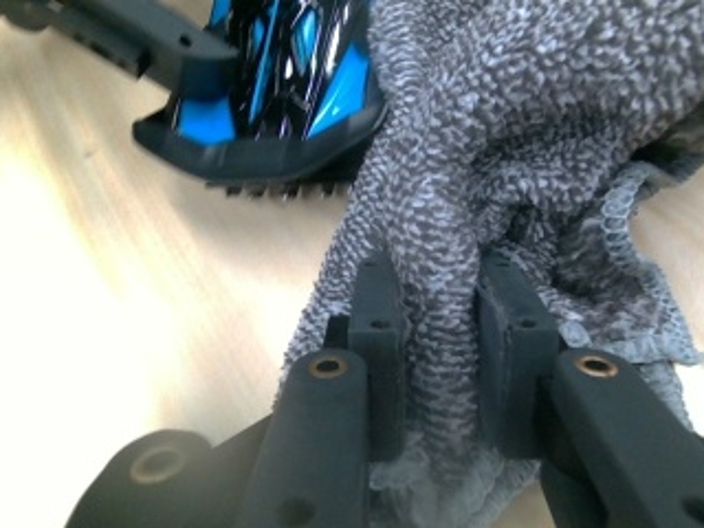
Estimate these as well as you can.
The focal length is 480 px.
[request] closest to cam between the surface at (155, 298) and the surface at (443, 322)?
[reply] the surface at (443, 322)
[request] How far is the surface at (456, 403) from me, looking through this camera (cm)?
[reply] 7.8 cm
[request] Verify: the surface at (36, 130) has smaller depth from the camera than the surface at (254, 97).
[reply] no
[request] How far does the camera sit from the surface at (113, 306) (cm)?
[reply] 15.2 cm
